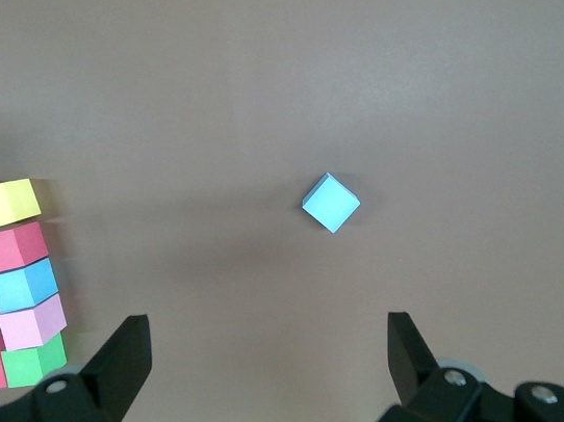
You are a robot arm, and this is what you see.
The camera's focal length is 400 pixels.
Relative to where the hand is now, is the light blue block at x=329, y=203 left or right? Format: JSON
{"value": "right"}

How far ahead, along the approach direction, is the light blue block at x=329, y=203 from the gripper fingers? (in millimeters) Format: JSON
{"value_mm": 413}

